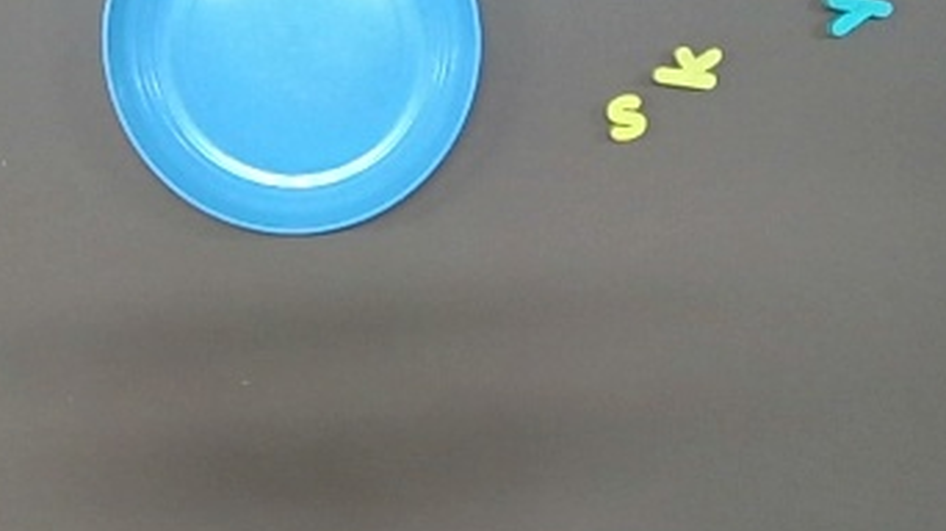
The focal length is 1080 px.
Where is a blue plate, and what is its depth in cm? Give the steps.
Location: (291, 20)
Opposite edges: (106, 41), (479, 41)
Apparent span = 479 - 106 = 373 px
Actual span ≈ 19.6 cm
Depth = focal length * actual span / apparent span = 1080 * 19.6 / 373 = 56.8 cm
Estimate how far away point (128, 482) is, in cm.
64.1
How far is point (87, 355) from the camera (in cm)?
62.4
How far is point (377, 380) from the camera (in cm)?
62.3
